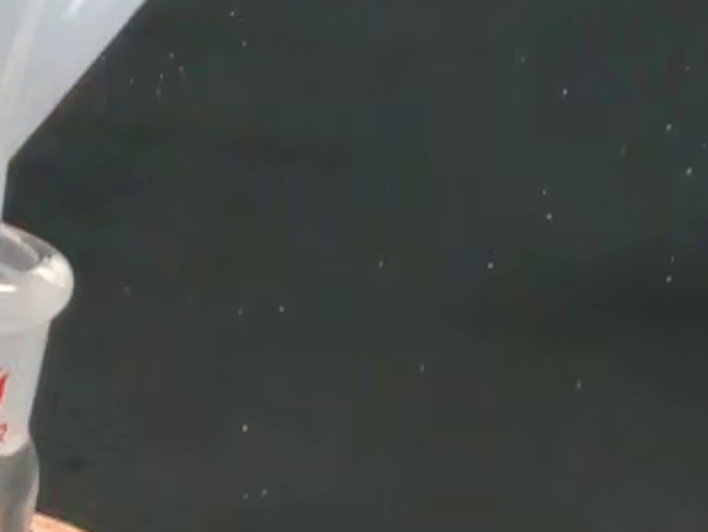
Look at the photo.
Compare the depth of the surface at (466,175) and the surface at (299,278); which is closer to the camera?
the surface at (299,278)

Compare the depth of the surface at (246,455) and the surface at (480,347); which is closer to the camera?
the surface at (246,455)

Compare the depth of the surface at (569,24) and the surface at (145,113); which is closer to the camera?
the surface at (145,113)

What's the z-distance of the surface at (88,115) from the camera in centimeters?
38.7 cm

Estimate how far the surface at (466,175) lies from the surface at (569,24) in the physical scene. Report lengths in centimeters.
12.9 cm

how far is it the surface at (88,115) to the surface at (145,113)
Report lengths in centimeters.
1.6 cm

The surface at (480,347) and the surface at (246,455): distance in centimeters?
6.8 cm

